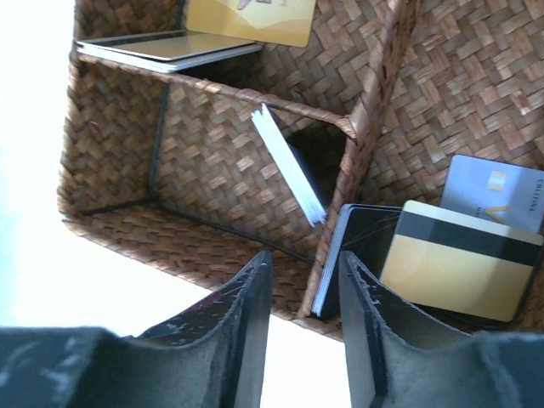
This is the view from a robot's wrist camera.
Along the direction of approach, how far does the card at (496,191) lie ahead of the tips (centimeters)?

6.2 cm

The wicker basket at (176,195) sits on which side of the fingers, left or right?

Left

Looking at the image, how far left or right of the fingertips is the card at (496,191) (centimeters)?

10.8 cm right

